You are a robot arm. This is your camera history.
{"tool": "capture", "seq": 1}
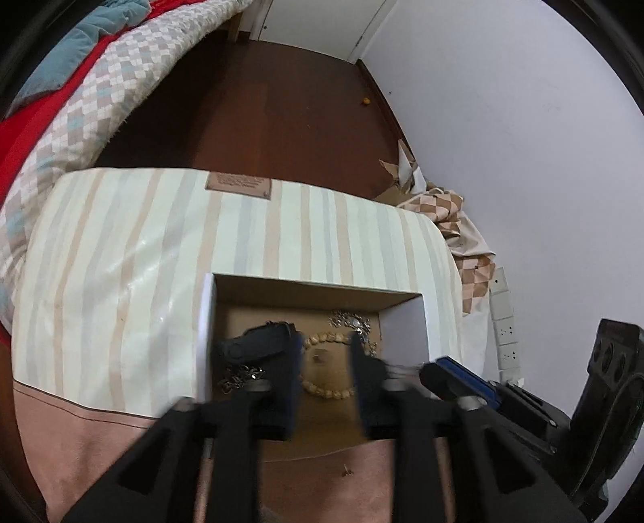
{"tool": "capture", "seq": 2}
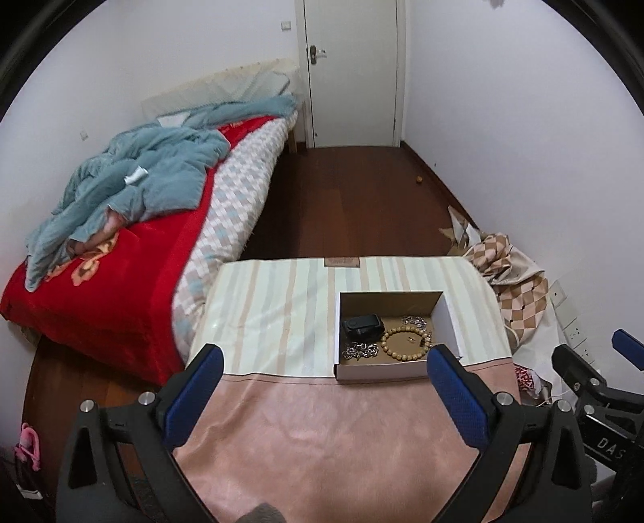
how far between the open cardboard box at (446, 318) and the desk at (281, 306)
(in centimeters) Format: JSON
{"answer_cm": 28.5}
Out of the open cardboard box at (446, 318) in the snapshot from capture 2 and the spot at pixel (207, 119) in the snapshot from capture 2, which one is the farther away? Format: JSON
{"answer": "spot at pixel (207, 119) in the snapshot from capture 2"}
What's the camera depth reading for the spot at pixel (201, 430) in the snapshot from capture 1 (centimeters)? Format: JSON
{"answer_cm": 6.2}
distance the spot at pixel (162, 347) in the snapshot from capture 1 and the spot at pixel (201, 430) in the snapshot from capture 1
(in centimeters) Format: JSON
{"answer_cm": 14.1}
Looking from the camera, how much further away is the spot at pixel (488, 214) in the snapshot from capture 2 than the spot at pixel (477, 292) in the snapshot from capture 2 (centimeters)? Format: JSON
{"answer_cm": 61.7}
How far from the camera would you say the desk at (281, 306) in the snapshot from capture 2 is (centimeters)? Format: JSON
{"answer_cm": 44.0}
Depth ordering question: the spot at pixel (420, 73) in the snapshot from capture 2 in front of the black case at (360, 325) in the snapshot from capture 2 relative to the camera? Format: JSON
{"answer": false}
